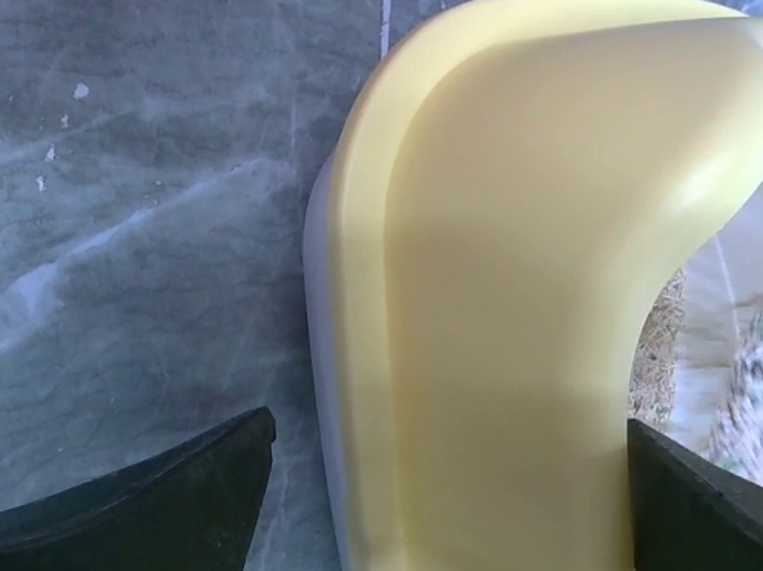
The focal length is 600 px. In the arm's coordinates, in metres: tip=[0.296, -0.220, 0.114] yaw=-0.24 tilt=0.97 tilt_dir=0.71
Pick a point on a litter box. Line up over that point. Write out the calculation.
Litter box: at (548, 149)
Where the gripper would land: (442, 428)
Offset right in the picture ≈ 0.003 m
Offset up in the picture ≈ 0.063 m
Picture right, in the arm's axes = (cos(yaw), sin(yaw)) = (cos(-0.24), sin(-0.24)) = (0.971, -0.238)
Picture up, in the arm's axes = (-sin(yaw), cos(yaw)) = (0.238, 0.971)
Move = offset right · picture right + offset up · picture up = 0.003 · (0.971, -0.238) + 0.063 · (0.238, 0.971) = (0.018, 0.060) m
Target = tip + move = (0.296, -0.220) + (0.018, 0.060) = (0.314, -0.160) m
Length of the move = √(0.018² + 0.060²) = 0.063 m
Lined up to begin with (within 0.02 m)? 0.063 ≥ 0.02, so no
